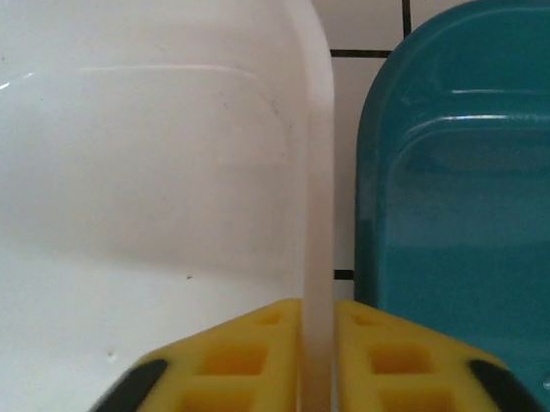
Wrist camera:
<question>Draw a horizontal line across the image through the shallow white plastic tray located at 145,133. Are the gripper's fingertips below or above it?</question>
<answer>below</answer>
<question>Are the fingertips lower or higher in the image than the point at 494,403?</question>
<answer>higher</answer>
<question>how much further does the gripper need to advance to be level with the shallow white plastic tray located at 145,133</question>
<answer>92 mm</answer>
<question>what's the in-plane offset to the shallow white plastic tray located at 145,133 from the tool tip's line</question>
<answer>left by 74 mm; up by 13 mm</answer>
